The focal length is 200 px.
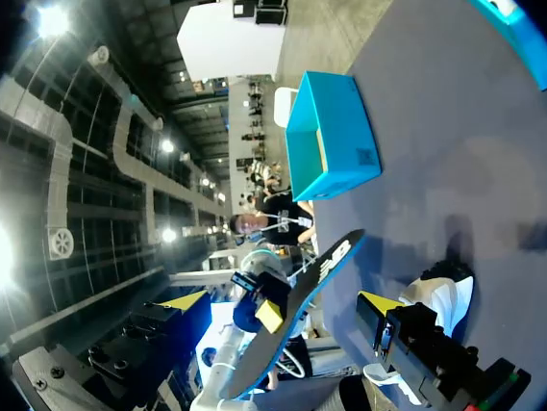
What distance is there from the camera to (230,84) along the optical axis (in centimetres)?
649.0

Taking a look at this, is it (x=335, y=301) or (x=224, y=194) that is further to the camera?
(x=224, y=194)

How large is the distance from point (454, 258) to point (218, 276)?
22.928 feet

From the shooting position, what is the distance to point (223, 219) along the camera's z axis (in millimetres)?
8092

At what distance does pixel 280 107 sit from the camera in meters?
1.780

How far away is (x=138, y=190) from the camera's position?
5.823 m

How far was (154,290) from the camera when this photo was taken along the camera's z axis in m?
5.824

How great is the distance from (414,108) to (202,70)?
252.95 inches

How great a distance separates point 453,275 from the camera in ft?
0.668

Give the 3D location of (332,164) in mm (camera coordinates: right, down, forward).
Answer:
(122, -88, 406)

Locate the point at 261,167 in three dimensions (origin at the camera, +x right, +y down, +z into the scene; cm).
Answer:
(-41.7, -124.3, 662.7)

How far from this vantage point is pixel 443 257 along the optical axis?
0.244 metres

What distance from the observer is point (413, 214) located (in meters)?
0.325

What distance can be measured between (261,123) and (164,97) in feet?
13.677

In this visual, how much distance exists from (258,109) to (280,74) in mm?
2407

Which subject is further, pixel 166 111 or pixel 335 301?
pixel 166 111

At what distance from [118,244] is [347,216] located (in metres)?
6.582

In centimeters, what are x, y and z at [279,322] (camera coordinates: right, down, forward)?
(0.5, 13.2, 20.1)

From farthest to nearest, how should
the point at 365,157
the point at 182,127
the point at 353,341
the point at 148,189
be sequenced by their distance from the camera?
1. the point at 182,127
2. the point at 148,189
3. the point at 353,341
4. the point at 365,157

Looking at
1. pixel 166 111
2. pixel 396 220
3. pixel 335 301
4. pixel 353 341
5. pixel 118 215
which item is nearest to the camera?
pixel 396 220

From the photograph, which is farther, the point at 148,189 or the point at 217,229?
the point at 217,229

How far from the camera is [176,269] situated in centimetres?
689.7

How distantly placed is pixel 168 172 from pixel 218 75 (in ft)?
13.617
